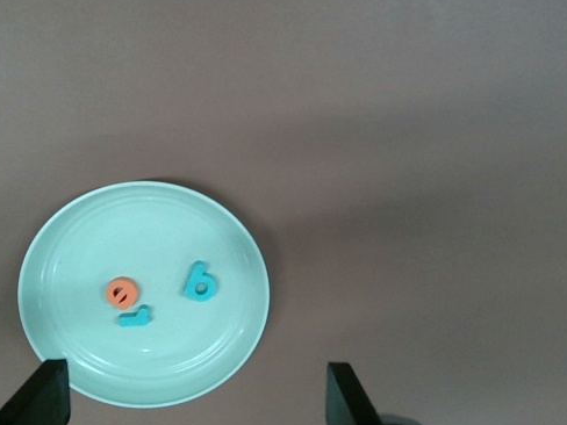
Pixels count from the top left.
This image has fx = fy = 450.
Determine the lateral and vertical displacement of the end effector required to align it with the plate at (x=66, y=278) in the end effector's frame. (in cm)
12.3 centimeters left, 2.0 centimeters down

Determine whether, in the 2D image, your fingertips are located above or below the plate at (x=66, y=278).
below

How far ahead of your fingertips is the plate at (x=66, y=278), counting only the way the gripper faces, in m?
0.206 meters

